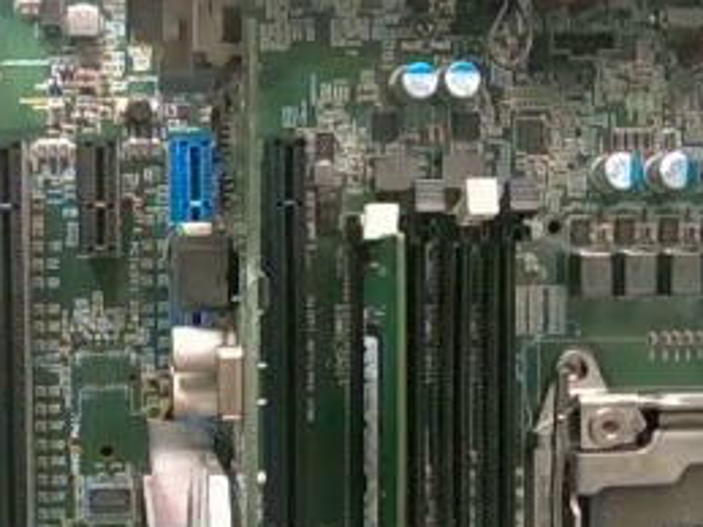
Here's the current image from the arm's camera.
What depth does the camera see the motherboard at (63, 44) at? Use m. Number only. 0.232
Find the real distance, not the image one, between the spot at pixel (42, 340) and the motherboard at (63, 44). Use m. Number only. 0.066
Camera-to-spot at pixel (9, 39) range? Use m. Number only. 0.229
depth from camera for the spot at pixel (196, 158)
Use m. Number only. 0.232
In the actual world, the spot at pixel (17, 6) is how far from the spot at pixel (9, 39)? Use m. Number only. 0.007
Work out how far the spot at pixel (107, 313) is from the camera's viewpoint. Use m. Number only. 0.235
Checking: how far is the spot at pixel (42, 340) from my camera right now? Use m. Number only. 0.232
